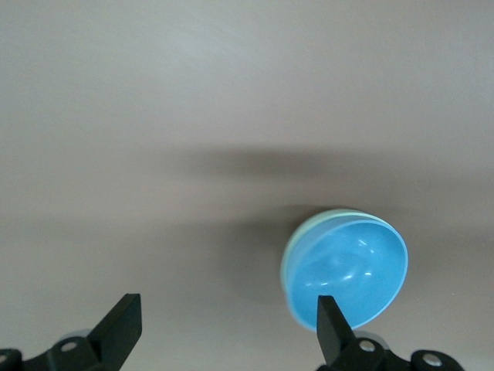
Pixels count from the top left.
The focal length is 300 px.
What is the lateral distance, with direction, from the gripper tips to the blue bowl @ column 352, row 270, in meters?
Right: 0.131 m
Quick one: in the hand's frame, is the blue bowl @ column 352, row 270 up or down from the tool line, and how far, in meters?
Down: 0.050 m
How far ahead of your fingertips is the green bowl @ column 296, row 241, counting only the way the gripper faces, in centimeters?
~14.3 cm
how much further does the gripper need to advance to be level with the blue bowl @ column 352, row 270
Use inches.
~7.2 in
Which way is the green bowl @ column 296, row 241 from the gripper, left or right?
Right
